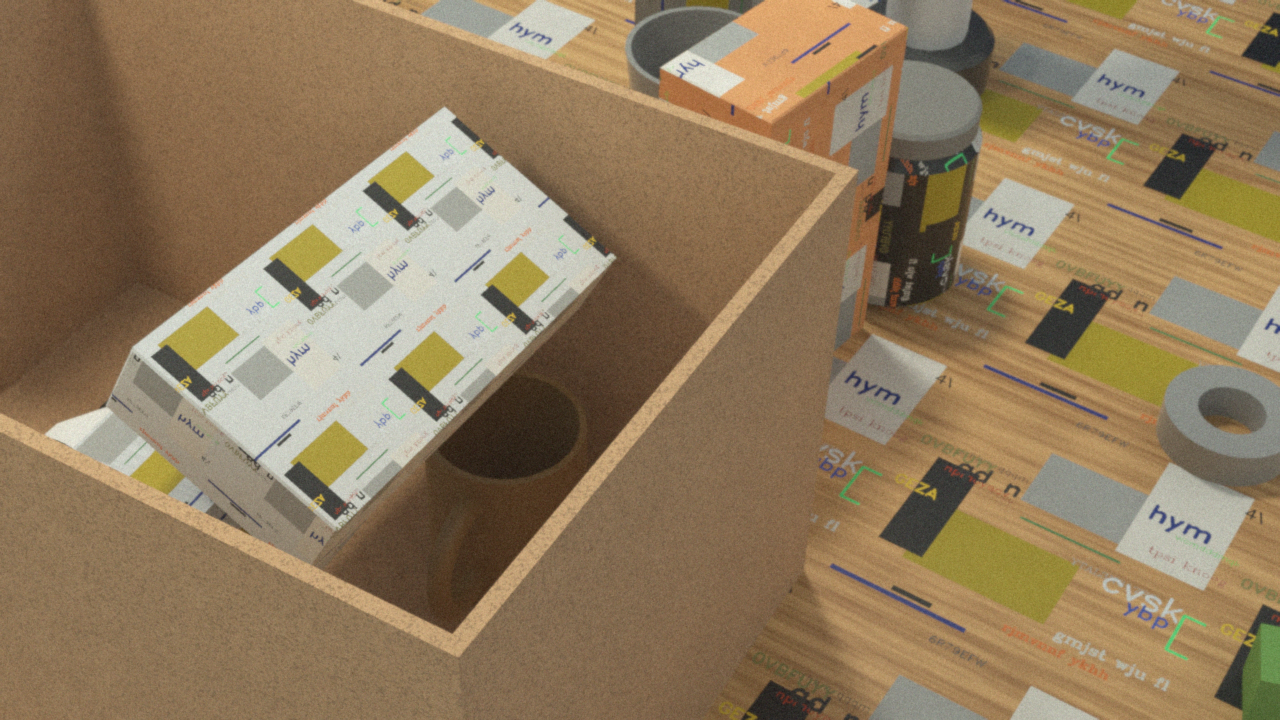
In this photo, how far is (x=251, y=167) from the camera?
854 mm

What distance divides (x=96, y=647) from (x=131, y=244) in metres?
0.35

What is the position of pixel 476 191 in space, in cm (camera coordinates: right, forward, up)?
(-6.2, 71.2, 6.4)

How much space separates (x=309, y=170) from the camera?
834 mm

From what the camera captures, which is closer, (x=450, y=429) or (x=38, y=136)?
(x=450, y=429)

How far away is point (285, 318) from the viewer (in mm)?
639

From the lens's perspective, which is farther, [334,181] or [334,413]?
[334,181]

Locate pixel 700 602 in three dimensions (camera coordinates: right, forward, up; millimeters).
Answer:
(23, 707, -91)

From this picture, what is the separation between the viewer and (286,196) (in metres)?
0.85

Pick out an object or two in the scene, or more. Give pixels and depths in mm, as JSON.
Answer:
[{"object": "box", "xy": [359, 338], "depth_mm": 649}]

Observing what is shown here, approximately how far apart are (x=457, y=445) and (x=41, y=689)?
21.1 cm

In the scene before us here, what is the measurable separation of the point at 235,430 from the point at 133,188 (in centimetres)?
34.2

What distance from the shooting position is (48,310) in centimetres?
90.2

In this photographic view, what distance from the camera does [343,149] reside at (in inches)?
32.03

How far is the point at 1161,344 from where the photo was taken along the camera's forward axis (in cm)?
95.1

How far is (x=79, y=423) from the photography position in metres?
0.82

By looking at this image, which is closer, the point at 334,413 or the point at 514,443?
the point at 334,413

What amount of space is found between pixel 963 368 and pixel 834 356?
2.51 inches
